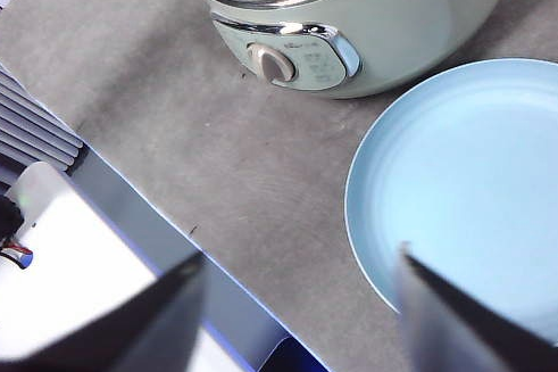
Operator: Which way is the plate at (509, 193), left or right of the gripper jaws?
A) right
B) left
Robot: A)
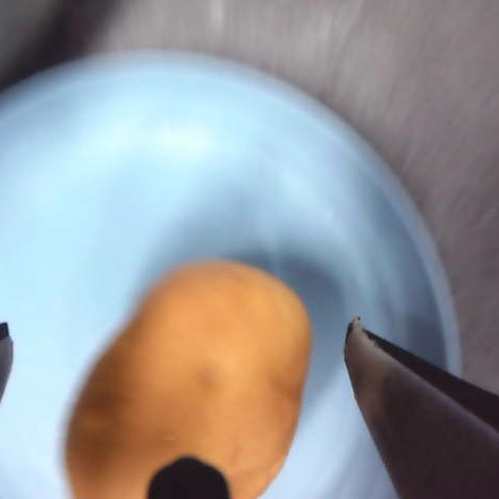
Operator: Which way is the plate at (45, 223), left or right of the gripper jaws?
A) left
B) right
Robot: A)
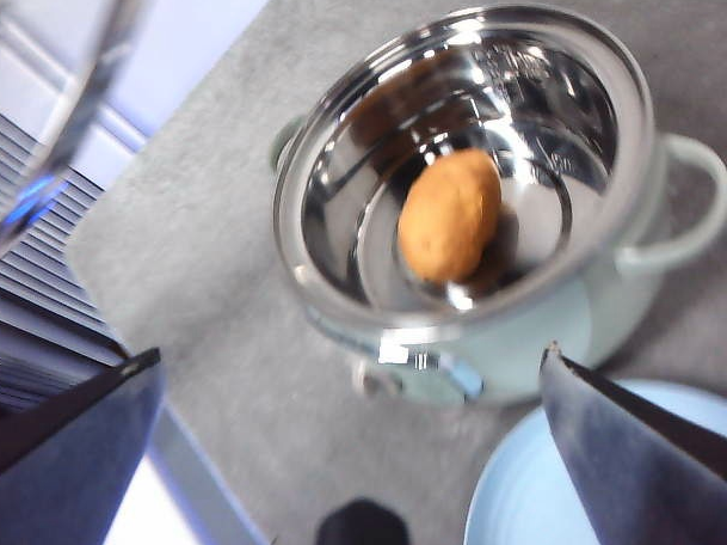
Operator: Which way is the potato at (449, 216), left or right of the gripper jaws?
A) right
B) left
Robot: A)
